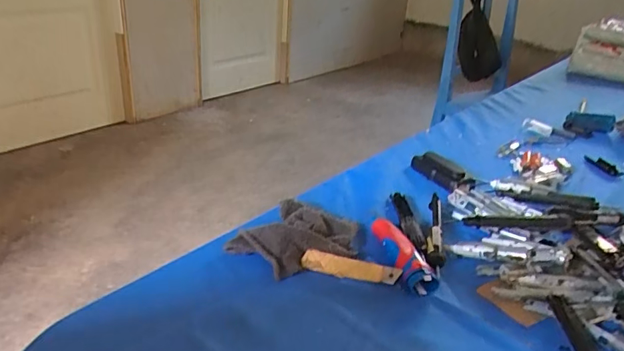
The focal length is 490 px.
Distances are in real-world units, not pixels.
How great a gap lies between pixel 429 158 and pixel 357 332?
396 mm

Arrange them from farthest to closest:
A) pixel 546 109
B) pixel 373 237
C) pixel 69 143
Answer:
pixel 69 143
pixel 546 109
pixel 373 237

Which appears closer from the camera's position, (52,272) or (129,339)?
(129,339)

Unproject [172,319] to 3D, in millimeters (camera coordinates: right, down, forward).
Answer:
(-136, 140, 476)

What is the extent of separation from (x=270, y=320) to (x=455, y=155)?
0.51 metres

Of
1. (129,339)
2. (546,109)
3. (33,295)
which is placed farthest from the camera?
(33,295)

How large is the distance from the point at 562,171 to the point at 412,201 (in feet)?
0.98

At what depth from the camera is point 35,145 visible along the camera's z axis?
2188 mm

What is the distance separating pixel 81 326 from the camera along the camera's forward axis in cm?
46.2

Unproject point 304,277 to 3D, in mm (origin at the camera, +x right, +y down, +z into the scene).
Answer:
(-8, 114, 542)

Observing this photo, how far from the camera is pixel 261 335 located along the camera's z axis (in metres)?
0.46

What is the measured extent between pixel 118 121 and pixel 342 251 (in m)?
2.12

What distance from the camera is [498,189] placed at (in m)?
0.73

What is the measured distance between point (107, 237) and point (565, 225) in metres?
1.45

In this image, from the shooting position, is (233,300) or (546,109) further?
(546,109)

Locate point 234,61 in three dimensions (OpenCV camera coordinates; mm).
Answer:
(-445, -655, 2797)

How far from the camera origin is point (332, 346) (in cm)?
45.3

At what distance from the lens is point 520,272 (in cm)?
54.7

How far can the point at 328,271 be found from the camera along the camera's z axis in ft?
1.80

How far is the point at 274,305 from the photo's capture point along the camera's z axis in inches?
19.65

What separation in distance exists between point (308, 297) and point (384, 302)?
3.14 inches

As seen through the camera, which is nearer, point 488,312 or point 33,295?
point 488,312

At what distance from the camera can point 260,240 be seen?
1.839 feet
